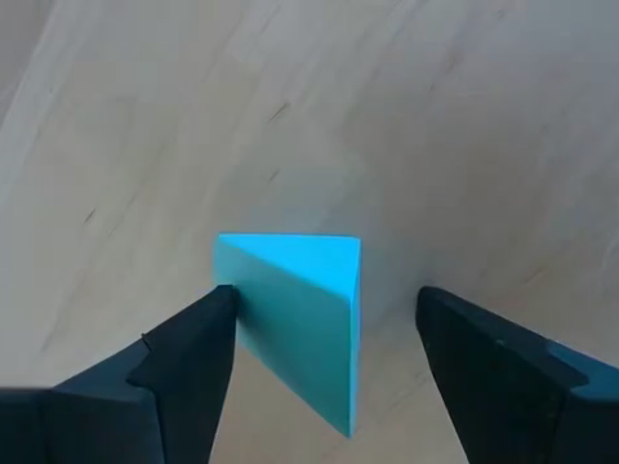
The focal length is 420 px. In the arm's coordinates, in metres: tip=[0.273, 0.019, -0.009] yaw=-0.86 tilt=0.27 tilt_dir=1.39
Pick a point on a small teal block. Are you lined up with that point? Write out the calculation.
Small teal block: pixel (290, 272)
Where the gripper would land: (323, 310)
Error right in the picture ≈ -0.006 m
Error up in the picture ≈ 0.013 m
Picture right, in the arm's axes = (cos(yaw), sin(yaw)) = (cos(-0.86), sin(-0.86)) = (0.652, -0.758)
Picture up, in the arm's axes = (-sin(yaw), cos(yaw)) = (0.758, 0.652)
Move = error right × picture right + error up × picture up = -0.006 × (0.652, -0.758) + 0.013 × (0.758, 0.652) = (0.006, 0.013) m
Target = tip + move = (0.273, 0.019) + (0.006, 0.013) = (0.279, 0.032) m
Distance to move = √(0.006² + 0.013²) = 0.014 m
Lined up (within 0.02 m)? 0.014 < 0.02, so yes
